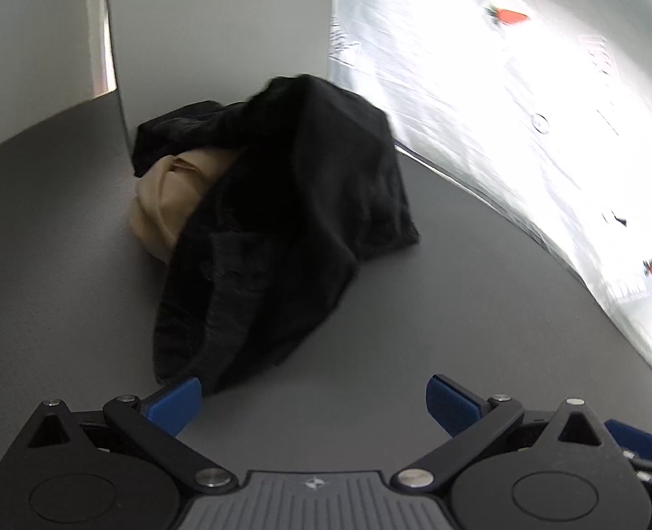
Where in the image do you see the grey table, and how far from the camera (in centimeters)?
[475, 321], 33.5 centimeters

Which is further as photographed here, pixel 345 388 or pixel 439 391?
pixel 345 388

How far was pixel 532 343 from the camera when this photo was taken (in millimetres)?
339

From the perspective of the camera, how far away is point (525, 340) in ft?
1.110

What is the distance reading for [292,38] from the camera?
17.49 inches

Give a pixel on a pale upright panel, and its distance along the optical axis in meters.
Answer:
(213, 31), 0.337 meters

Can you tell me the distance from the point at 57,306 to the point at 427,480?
11.63 inches

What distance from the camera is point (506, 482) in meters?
0.052

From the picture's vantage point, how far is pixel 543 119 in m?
0.466

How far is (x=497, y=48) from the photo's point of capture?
44.3cm

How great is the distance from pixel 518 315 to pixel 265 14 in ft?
1.649

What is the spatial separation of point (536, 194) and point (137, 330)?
2.144 ft

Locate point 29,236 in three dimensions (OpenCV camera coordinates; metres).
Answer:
(-0.295, -0.037, 0.252)

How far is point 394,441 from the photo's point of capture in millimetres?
236

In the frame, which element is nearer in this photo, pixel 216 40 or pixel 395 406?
pixel 395 406

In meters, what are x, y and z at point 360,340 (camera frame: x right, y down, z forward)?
(0.029, 0.063, 0.285)

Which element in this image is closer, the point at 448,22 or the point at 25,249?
the point at 25,249

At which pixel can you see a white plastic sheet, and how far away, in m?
(521, 114), 0.488 m

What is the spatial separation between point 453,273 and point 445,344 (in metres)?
0.096

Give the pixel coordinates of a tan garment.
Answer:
[172, 197]

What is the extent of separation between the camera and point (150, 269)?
0.275 metres

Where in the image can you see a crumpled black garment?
(278, 220)
